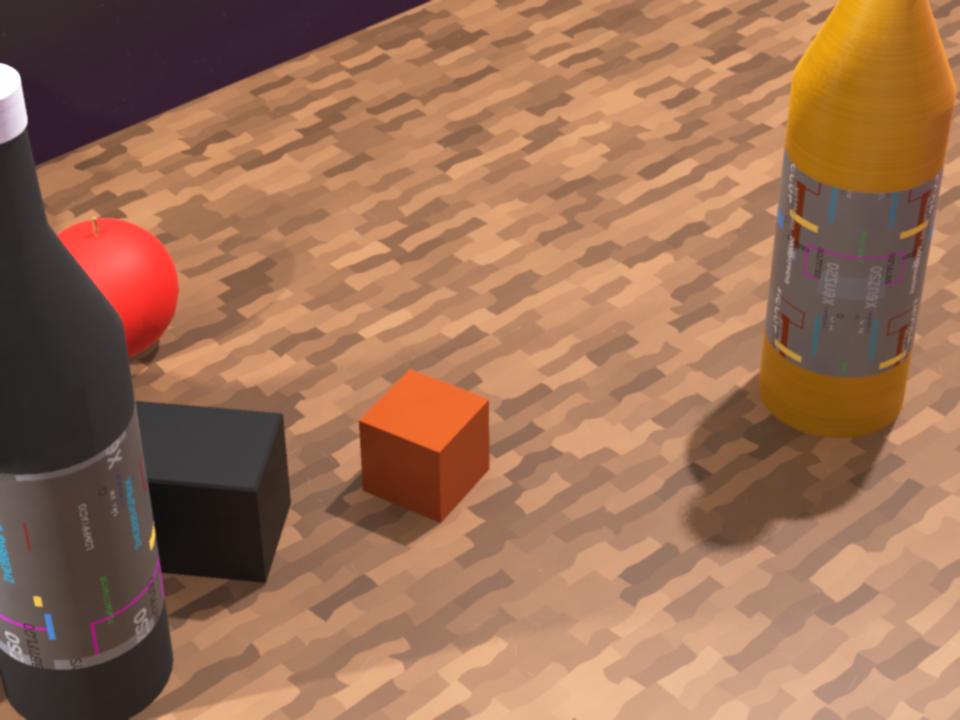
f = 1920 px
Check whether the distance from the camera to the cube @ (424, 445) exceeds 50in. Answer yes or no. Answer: No.
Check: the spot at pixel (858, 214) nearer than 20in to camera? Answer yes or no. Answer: No.
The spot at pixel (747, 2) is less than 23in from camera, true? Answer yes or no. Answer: No.
